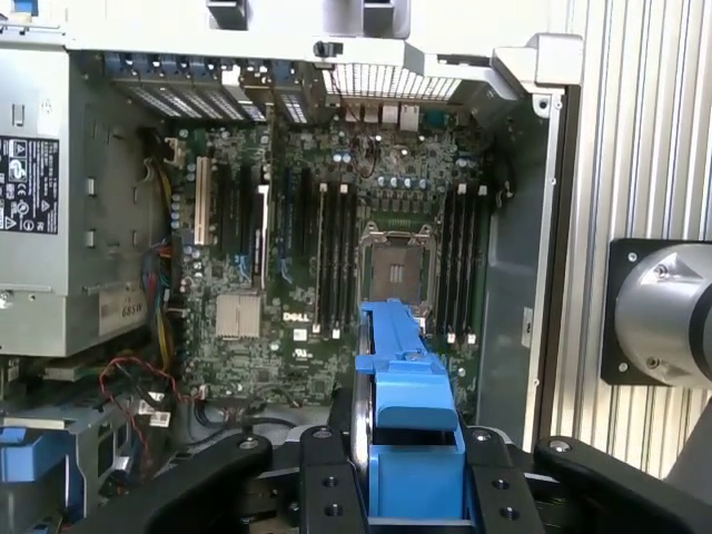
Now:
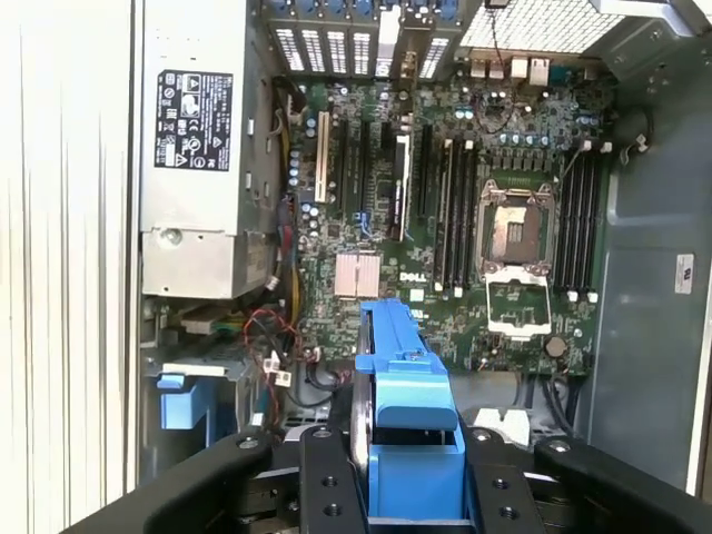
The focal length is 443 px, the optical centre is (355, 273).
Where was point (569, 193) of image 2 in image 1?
[449, 234]
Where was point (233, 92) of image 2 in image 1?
[59, 158]
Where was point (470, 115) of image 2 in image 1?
[347, 158]
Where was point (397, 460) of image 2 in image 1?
moved
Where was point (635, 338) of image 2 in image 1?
[500, 384]
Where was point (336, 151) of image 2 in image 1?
[217, 194]
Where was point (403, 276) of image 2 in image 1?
[286, 316]
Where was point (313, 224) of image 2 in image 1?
[197, 265]
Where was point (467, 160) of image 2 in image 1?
[347, 202]
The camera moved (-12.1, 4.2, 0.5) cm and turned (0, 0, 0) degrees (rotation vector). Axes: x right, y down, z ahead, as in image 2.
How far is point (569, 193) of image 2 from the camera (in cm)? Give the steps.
Match in image 1: (449, 234)
Lens distortion: small
Corrected for the turn = (449, 234) rotated by (0, 0, 0) degrees = (449, 234)
Parallax in x = 449 - 569 = -120 px
Pixels from centre = 449 - 355 = 94 px
Depth = (focal length * move right - pixels from centre * move ahead) / parallax = (443 * (-12.1) - 94 * 0.5) / (-120) = (-5360.3 - 47) / (-120) = -5407.3 / (-120) = 45.1 cm
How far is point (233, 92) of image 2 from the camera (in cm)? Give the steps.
Match in image 1: (59, 158)
Lens distortion: small
Corrected for the turn = (59, 158) rotated by (0, 0, 0) degrees = (59, 158)
Parallax in x = 59 - 233 = -174 px
Pixels from centre = 59 - 355 = -296 px
Depth = (focal length * move right - pixels from centre * move ahead) / parallax = (443 * (-12.1) - (-296) * 0.5) / (-174) = (-5360.3 - (-148)) / (-174) = -5212.3 / (-174) = 30.0 cm
